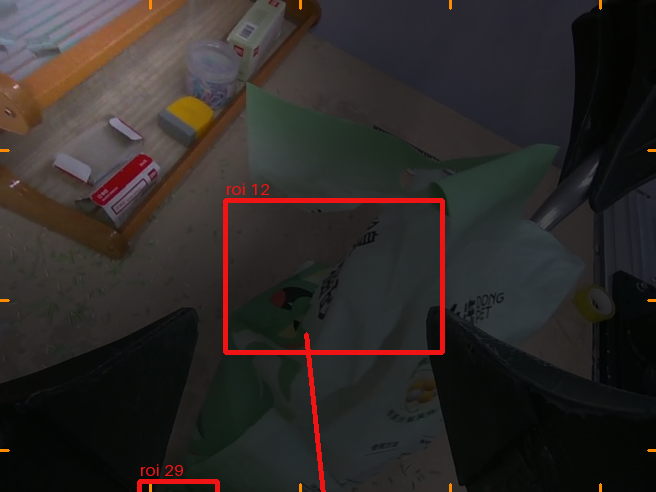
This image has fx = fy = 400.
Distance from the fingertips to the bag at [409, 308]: 65 mm.
